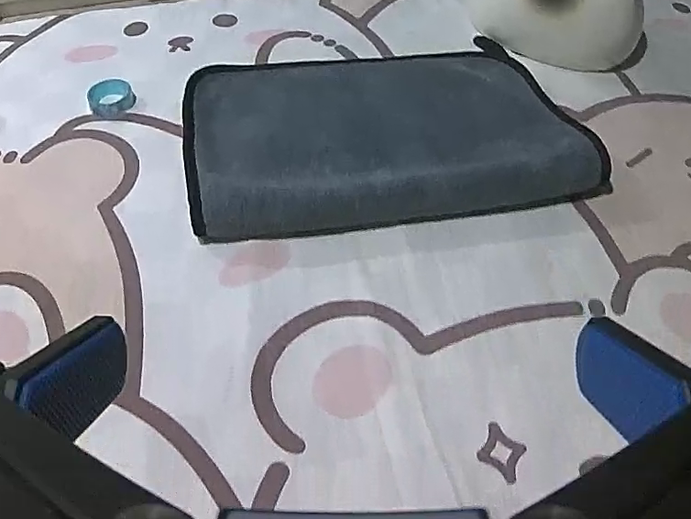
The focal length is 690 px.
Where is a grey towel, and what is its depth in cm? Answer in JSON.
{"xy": [390, 142], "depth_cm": 51.4}
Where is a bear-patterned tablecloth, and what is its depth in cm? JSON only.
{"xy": [5, 229], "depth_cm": 44.0}
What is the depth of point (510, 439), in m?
0.348
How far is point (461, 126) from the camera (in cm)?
53.5
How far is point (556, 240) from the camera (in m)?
0.463
